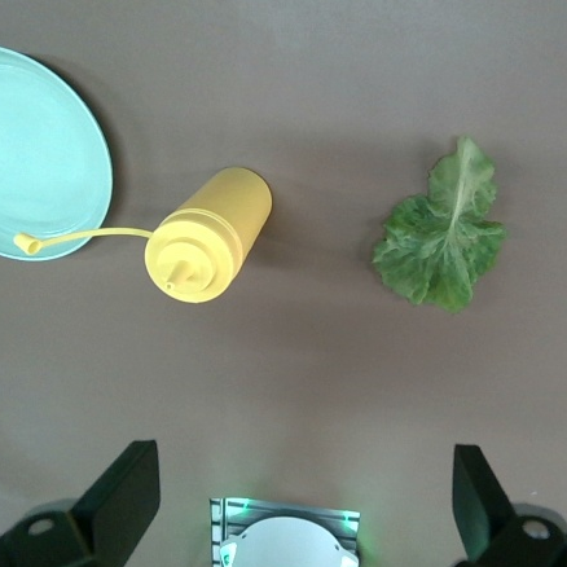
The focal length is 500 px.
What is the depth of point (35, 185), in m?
0.489
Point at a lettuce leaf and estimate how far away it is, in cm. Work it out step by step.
Pixel: (439, 245)
Edge pixels: (405, 296), (490, 162)
Size in the image = sqrt((490 - 405)^2 + (296 - 162)^2) = 159 px
Physical size ≈ 15.4 cm
Depth = focal length * physical size / size in the image = 500 * 15.4 / 159 = 48.4 cm
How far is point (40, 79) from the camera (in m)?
0.444
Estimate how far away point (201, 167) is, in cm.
47.9
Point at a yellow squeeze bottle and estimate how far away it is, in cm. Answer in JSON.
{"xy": [198, 249], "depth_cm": 32.8}
